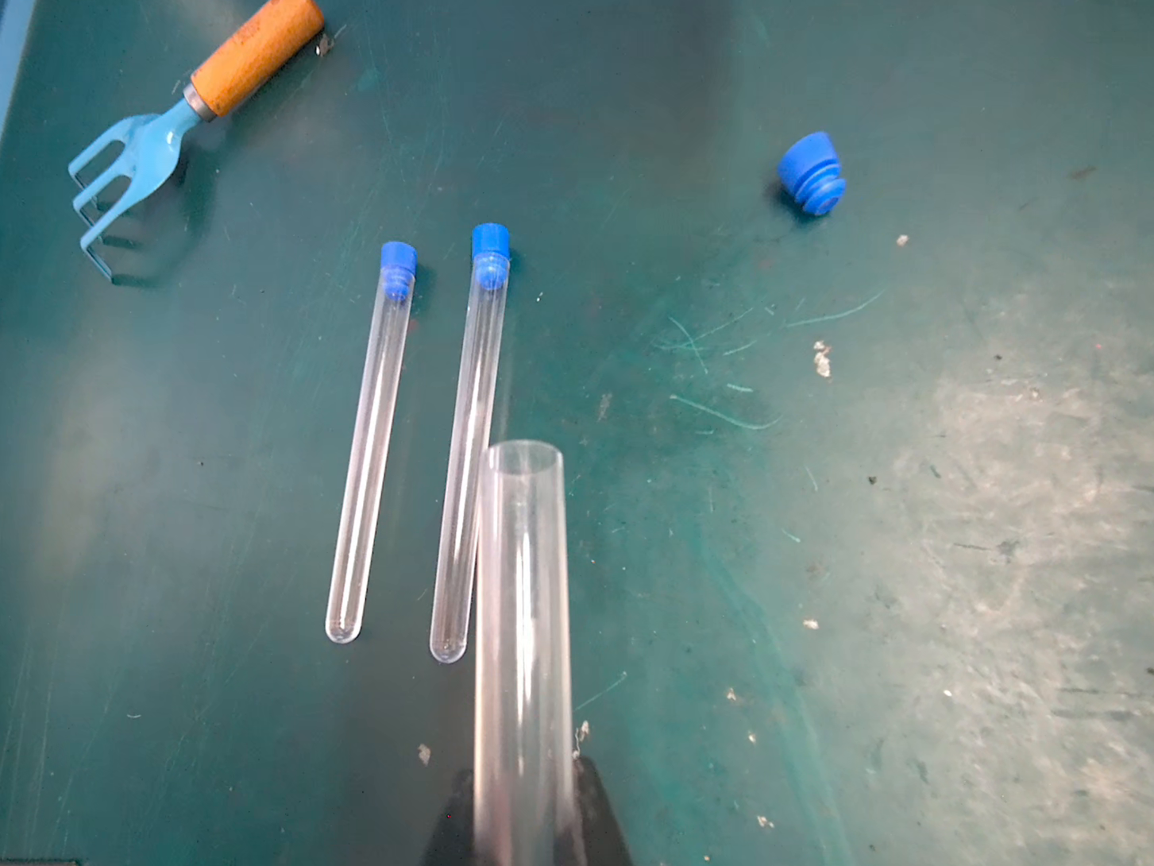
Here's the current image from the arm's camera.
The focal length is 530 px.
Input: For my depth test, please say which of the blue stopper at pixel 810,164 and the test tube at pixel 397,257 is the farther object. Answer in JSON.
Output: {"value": "test tube"}
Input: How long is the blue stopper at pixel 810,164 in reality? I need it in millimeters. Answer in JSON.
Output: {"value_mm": 23}
